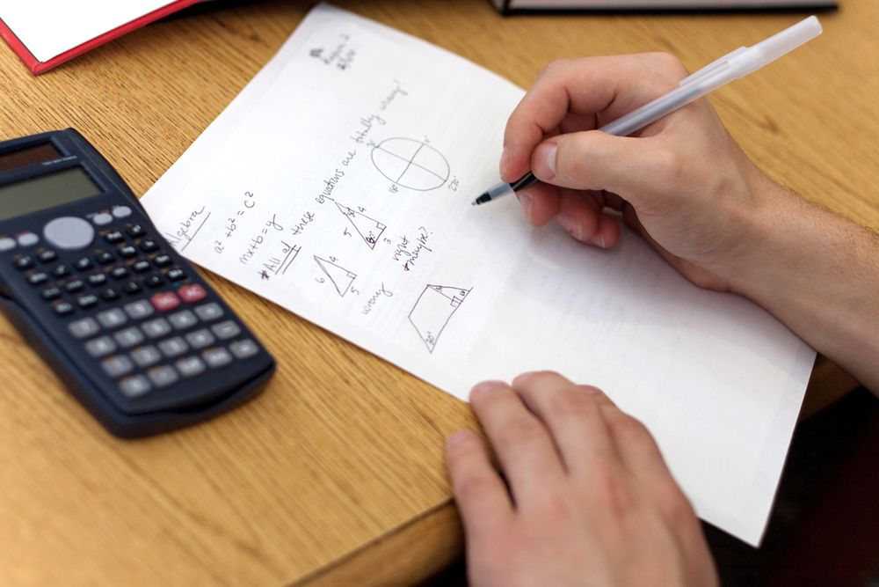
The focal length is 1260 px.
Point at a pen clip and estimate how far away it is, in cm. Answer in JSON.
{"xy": [711, 68], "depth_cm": 47.3}
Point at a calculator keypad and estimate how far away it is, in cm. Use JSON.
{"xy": [141, 321], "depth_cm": 41.6}
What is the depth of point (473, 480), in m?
0.419
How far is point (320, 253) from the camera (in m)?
0.466
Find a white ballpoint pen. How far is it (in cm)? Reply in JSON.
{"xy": [691, 90], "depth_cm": 47.2}
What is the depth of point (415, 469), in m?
0.426
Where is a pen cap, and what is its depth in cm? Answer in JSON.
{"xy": [773, 47], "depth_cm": 46.6}
